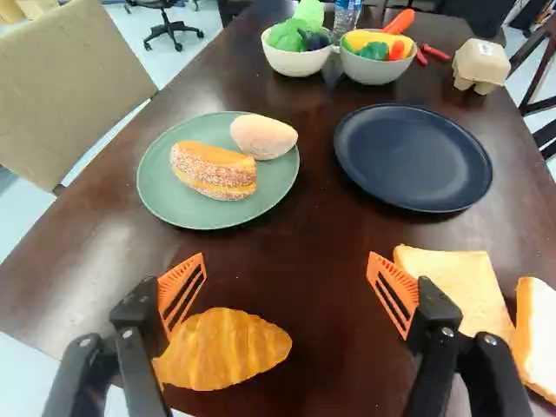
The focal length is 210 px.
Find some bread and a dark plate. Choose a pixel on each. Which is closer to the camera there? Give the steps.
Bread: pixel (456, 282), depth ≈ 23.5 cm
Dark plate: pixel (413, 161), depth ≈ 35.1 cm
Depths: 23.5 < 35.1
Closer: bread
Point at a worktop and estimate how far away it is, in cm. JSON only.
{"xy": [304, 243], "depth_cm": 28.0}
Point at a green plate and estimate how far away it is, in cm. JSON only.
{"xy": [161, 195], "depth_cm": 30.4}
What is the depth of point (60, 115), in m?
0.492
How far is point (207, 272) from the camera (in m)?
0.259
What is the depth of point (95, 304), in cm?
23.7
